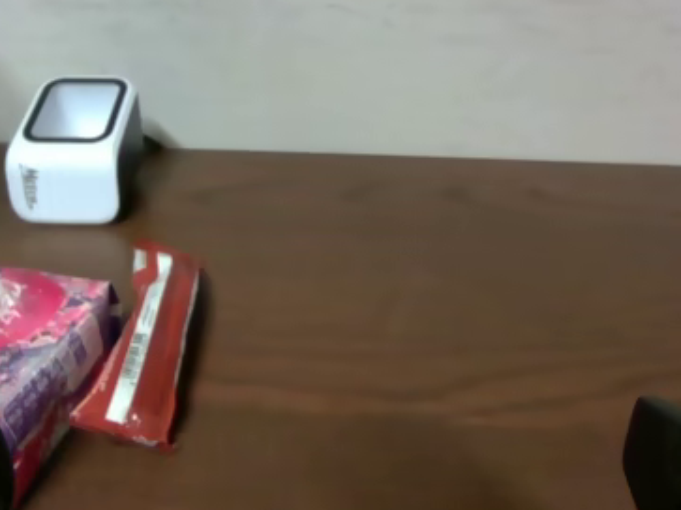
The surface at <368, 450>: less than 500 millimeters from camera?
Yes

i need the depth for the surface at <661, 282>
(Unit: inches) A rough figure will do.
17 inches

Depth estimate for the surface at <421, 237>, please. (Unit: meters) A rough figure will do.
0.48 meters

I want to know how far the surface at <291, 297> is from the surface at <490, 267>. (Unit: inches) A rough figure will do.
6 inches

